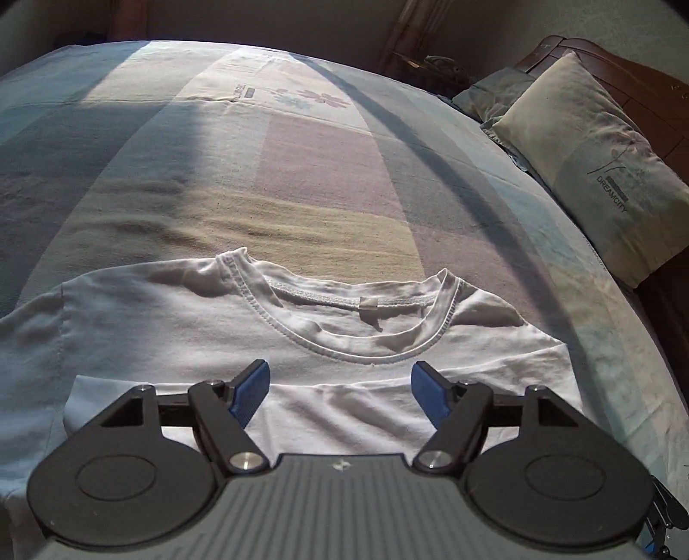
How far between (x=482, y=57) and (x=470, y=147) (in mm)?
1530

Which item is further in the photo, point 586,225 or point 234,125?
point 586,225

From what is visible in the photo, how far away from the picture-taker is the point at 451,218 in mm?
400

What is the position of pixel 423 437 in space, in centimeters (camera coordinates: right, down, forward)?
(5.6, 10.1, 19.8)

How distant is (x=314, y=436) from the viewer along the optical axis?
0.178m

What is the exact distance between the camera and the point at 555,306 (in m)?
0.362

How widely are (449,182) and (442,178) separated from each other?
0.044ft

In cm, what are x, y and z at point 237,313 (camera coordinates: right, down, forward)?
(-7.3, 1.7, 21.7)

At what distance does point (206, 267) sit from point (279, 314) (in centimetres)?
6.6

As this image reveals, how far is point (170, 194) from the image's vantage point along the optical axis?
0.266 metres

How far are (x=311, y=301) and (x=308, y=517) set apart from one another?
20.1cm

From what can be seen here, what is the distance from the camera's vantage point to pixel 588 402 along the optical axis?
27.4 cm

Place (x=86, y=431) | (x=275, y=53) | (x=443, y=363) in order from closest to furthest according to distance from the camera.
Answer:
(x=86, y=431) → (x=443, y=363) → (x=275, y=53)

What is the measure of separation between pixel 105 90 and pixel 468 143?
0.844 meters

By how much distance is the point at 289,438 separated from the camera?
6.82 inches

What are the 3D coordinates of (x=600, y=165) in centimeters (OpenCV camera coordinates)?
(62.2, -29.9, 54.0)

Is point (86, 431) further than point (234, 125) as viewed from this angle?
No

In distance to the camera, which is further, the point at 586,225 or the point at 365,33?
the point at 365,33

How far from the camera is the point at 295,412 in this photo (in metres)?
0.185

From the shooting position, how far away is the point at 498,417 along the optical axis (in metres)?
0.087

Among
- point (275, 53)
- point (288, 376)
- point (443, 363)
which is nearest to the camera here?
point (288, 376)

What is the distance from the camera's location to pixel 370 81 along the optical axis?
0.922 meters

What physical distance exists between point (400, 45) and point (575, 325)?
6.810 feet
